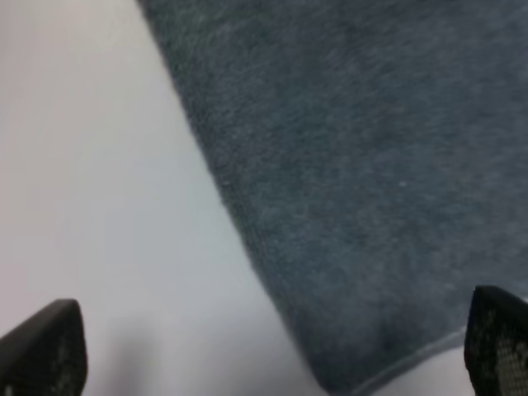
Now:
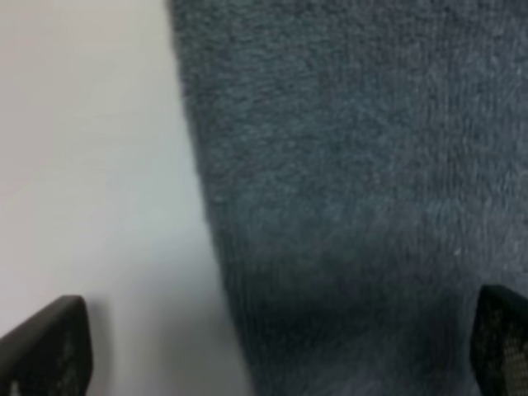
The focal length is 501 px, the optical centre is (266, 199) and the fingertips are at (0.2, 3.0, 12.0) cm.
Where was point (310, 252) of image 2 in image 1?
[300, 207]
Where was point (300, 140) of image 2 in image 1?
[274, 130]
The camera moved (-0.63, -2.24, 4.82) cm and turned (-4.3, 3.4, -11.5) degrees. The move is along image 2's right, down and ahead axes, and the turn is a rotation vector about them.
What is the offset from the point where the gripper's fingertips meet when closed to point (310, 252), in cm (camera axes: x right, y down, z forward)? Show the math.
Same point in image 1: (300, 207)
Lens distortion: small
Corrected for the turn = (300, 207) rotated by (4.3, -3.4, 11.5) degrees = (272, 173)
Disparity in y = 173 - 252 = -79 px
Pixels from centre = 173 - 199 = -26 px
Depth = (focal length * move down - pixels from centre * move ahead) / disparity = (501 * (-2.24) - (-26) * 4.82) / (-79) = (-1122.24 - (-125.32)) / (-79) = -996.92 / (-79) = 12.6 cm
Right of the camera = (x - centre x) * depth / focal length = (310 - 266) * 12.6 / 501 = 1.1 cm
Down from the camera = (y - centre y) * depth / focal length = (252 - 199) * 12.6 / 501 = 1.3 cm
Offset = (right, down, depth) - fingertips = (1.1, 1.3, 12.6) - (0.2, 3.0, 12.0) = (0.9, -1.7, 0.6) cm
Is that point where the fingertips would close? maybe
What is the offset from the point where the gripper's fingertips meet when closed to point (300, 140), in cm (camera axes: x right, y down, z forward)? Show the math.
Same point in image 1: (274, 130)
Lens distortion: small
Corrected for the turn = (274, 130) rotated by (4.3, -3.4, 11.5) degrees = (262, 92)
Disparity in y = 92 - 140 = -48 px
Pixels from centre = 92 - 199 = -107 px
Depth = (focal length * move down - pixels from centre * move ahead) / disparity = (501 * (-2.24) - (-107) * 4.82) / (-48) = (-1122.24 - (-515.74)) / (-48) = -606.5 / (-48) = 12.6 cm
Right of the camera = (x - centre x) * depth / focal length = (300 - 266) * 12.6 / 501 = 0.9 cm
Down from the camera = (y - centre y) * depth / focal length = (140 - 199) * 12.6 / 501 = -1.5 cm
Offset = (right, down, depth) - fingertips = (0.9, -1.5, 12.6) - (0.2, 3.0, 12.0) = (0.7, -4.5, 0.6) cm
Is that point where the fingertips would close? no
